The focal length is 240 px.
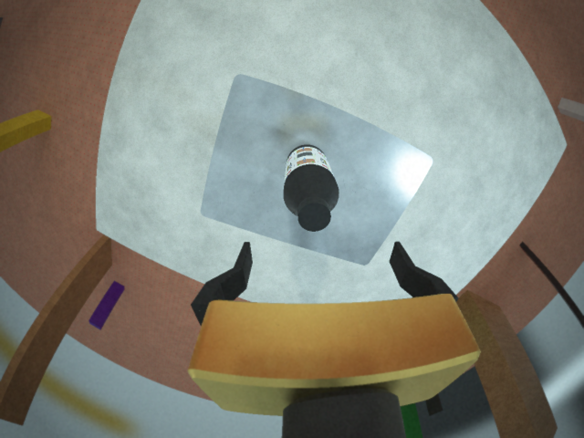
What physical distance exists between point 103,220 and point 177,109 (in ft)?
1.008

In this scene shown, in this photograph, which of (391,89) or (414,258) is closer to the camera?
(391,89)

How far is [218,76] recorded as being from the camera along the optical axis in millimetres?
274

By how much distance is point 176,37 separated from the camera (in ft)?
0.781

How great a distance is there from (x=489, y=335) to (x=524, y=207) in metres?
1.459

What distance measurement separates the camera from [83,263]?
39.39 inches

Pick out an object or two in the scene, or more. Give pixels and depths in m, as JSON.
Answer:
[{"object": "bottle", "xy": [309, 187], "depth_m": 0.224}]

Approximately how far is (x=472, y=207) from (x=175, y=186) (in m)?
0.553

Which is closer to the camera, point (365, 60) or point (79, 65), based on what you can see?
point (365, 60)

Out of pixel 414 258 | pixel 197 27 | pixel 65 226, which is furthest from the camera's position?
pixel 65 226

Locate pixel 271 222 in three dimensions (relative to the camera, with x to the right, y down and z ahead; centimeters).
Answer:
(-3.4, 0.5, 39.5)

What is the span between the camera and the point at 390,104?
0.291 m

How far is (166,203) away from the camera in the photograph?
378 millimetres

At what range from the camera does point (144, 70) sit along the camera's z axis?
10.19 inches

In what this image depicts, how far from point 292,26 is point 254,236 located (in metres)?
0.339

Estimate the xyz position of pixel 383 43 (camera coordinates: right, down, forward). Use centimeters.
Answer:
(12.6, -24.0, 24.4)

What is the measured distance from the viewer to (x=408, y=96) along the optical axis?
0.925 ft

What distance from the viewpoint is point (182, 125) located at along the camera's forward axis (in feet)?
1.014
